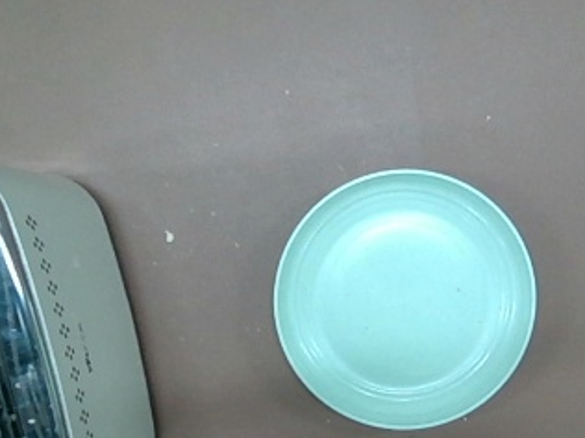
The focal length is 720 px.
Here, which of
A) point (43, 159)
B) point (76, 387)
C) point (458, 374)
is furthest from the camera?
point (43, 159)

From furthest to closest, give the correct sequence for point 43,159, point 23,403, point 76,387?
point 43,159, point 76,387, point 23,403

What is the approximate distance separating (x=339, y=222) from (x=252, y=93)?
0.393 ft

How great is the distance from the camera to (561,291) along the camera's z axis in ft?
1.801

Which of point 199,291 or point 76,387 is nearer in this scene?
point 76,387

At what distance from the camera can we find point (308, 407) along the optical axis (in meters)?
0.562

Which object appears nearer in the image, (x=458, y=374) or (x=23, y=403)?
(x=23, y=403)

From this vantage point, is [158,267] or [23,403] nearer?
[23,403]

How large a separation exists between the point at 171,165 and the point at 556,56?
0.307m

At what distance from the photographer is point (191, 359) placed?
569 millimetres

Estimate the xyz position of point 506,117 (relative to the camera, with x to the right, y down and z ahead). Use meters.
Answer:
(0.165, -0.078, 0.553)

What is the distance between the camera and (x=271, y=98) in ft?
1.857

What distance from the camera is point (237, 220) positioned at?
567mm

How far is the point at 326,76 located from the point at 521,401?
0.977 ft

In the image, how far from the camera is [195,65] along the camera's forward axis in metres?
0.570

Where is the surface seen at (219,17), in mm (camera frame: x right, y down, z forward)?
(-54, -151, 569)

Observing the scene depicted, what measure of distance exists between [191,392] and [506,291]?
0.260 meters

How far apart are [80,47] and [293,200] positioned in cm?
19.9

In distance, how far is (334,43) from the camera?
0.563 metres

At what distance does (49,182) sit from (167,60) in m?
0.135

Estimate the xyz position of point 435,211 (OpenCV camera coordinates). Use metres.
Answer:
(0.110, -0.005, 0.545)

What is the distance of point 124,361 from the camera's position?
1.699 ft

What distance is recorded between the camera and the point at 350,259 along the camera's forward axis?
1.815ft
